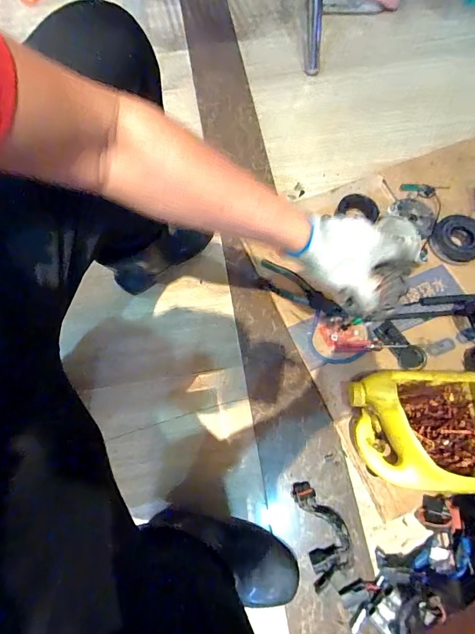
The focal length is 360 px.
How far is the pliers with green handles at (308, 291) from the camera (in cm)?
73.8
